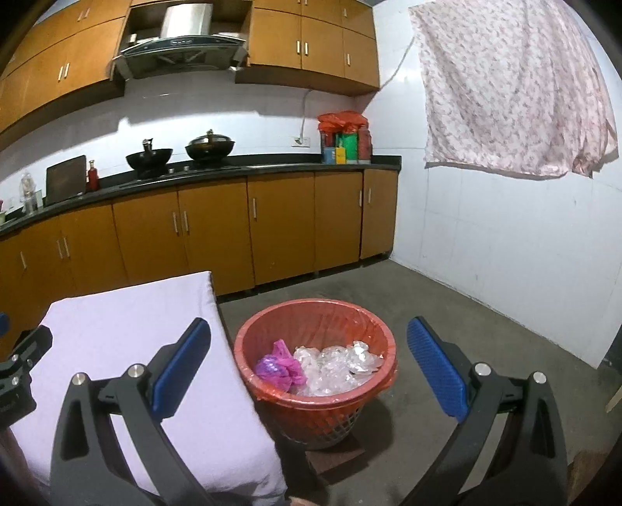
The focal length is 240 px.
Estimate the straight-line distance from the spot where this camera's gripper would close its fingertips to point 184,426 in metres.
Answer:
0.258

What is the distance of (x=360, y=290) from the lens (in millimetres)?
1511

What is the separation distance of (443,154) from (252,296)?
1556 millimetres

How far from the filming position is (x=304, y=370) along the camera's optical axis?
42.1 centimetres

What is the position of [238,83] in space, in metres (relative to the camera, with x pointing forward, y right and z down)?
(1.441, -0.556, -1.314)

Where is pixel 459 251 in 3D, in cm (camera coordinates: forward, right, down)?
(136.5, 99.4, -1.5)

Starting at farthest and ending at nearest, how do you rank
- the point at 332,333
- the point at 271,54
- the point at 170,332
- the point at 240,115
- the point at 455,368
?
the point at 240,115 → the point at 271,54 → the point at 332,333 → the point at 170,332 → the point at 455,368

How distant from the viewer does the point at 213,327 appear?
1.303ft

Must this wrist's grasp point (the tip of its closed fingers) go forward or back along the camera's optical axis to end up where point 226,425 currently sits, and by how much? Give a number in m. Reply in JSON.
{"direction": "forward", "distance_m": 0.097}

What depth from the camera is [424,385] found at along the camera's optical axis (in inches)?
29.99

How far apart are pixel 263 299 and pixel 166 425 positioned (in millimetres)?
1221

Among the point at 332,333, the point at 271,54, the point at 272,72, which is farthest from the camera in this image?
the point at 272,72

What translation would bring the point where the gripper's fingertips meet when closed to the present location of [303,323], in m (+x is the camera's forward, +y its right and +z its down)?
(0.399, -0.017, 0.122)

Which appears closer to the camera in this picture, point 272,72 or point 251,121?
point 272,72

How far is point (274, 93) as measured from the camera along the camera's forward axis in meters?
1.601

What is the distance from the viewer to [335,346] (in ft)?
1.575

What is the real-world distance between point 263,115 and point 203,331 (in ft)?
6.311

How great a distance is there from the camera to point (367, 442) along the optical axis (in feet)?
1.858

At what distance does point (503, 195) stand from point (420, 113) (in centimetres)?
83.8

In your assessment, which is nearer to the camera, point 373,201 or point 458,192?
point 458,192

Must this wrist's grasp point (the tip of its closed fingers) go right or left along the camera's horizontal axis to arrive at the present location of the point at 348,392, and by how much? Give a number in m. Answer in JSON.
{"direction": "right", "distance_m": 0.053}

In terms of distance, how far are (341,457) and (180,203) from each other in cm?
123.6

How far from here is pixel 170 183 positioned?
1009mm

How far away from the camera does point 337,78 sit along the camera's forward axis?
1.449m

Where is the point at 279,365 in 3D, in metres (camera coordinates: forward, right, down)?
(0.354, -0.049, 0.181)

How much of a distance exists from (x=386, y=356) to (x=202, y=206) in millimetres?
1124

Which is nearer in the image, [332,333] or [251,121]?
[332,333]
